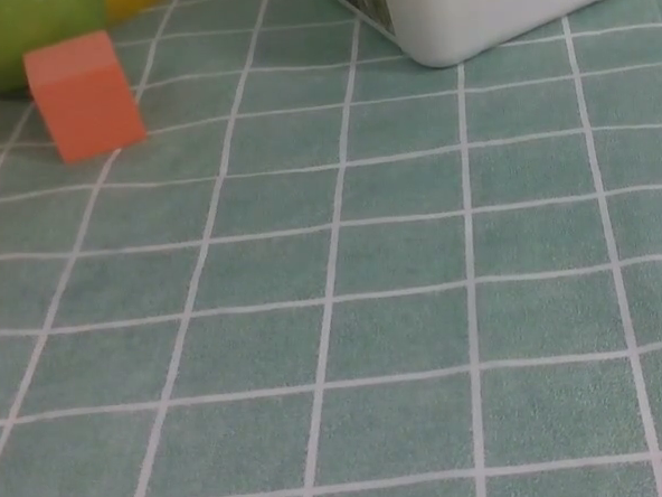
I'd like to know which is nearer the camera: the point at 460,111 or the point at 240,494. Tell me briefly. The point at 240,494.
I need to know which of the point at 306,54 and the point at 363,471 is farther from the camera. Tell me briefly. Farther: the point at 306,54
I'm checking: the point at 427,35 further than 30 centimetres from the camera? Yes
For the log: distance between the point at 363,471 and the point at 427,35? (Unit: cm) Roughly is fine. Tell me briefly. About 22 centimetres, straight-line.
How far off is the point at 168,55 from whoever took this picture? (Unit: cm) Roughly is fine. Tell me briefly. Close to 50 centimetres.
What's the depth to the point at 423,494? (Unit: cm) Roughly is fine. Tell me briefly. About 27 centimetres.
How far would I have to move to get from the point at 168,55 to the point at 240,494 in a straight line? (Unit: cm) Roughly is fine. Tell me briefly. Straight line: 28 centimetres.
